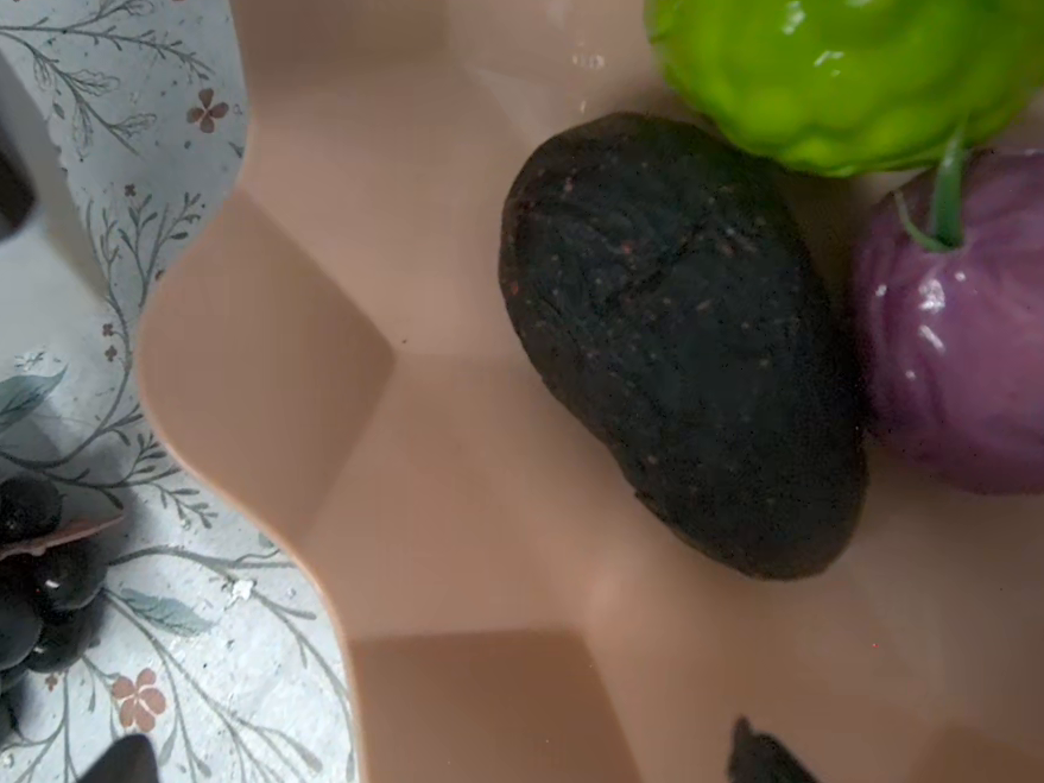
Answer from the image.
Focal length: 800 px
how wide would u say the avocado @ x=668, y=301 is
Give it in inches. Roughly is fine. Probably around 2 inches.
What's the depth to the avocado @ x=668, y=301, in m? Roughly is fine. 0.14 meters, roughly.
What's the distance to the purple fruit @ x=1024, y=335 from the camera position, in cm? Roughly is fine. Looks like 12 centimeters.
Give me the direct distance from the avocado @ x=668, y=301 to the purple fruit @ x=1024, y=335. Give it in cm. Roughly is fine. Approximately 5 centimeters.
